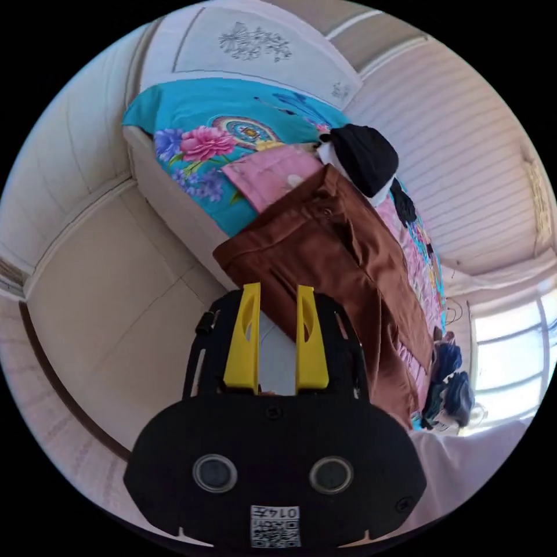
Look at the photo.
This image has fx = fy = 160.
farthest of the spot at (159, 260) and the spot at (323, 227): The spot at (159, 260).
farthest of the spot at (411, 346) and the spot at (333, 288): The spot at (411, 346).
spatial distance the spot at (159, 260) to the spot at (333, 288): 792 millimetres.
